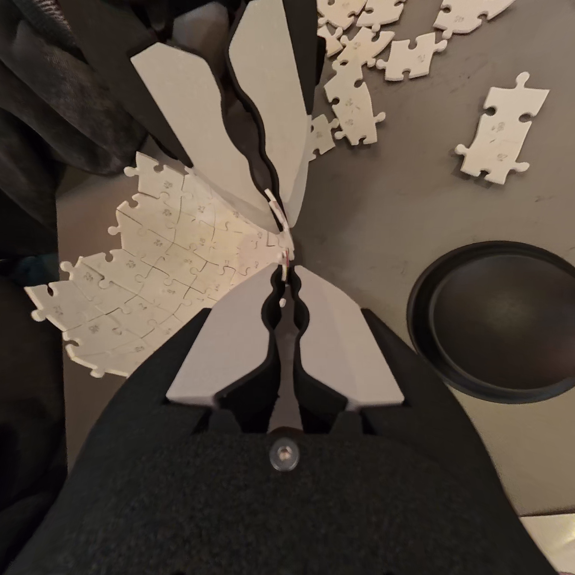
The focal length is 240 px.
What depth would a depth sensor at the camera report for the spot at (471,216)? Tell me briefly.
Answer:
Looks like 14.7 cm.
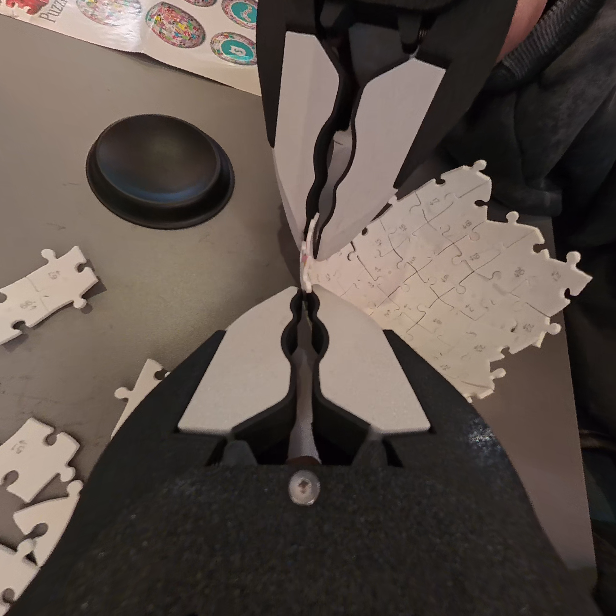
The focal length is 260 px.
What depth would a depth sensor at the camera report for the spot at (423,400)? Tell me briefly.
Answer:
Looks like 7.0 cm.
